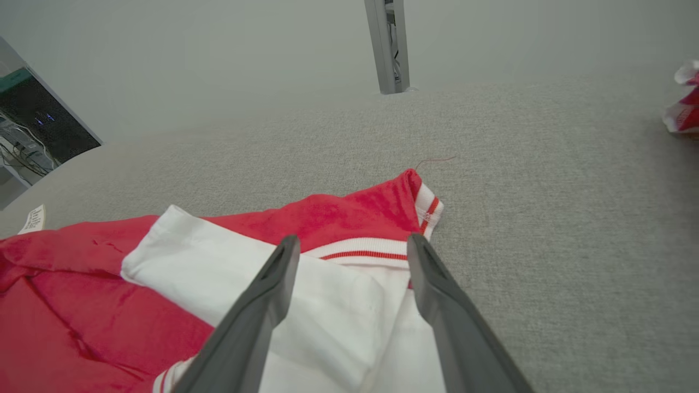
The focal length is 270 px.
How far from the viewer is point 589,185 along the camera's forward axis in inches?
6.70

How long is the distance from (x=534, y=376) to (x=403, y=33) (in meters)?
0.573

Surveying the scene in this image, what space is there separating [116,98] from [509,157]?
3.217 ft

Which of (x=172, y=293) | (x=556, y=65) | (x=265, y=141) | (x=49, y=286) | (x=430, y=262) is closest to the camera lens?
(x=430, y=262)

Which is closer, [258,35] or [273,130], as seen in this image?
[273,130]

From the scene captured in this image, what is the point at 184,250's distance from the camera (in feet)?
0.474

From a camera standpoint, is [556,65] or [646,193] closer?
[646,193]

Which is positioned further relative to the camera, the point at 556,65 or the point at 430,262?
the point at 556,65

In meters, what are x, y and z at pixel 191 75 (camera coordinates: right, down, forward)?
(-0.389, -0.296, 0.655)

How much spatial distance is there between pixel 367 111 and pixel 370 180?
0.407 feet

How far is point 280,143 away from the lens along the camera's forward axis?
312 millimetres

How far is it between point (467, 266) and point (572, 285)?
4.9 centimetres

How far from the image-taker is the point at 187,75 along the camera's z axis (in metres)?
0.657

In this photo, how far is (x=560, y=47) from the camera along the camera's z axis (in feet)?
1.576

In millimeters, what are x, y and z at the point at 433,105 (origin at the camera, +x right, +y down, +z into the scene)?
(92, -98, 294)

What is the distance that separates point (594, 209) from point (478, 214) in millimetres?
65

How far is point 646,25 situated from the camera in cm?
42.3

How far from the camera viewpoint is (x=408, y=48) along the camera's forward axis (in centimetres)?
54.5

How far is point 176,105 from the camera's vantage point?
72.8cm

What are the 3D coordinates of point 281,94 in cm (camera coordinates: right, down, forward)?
(-16.6, -24.6, 66.0)

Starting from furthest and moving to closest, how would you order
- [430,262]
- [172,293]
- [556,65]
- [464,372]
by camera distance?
[556,65], [172,293], [430,262], [464,372]

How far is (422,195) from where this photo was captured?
0.169m

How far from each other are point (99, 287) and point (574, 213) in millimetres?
338
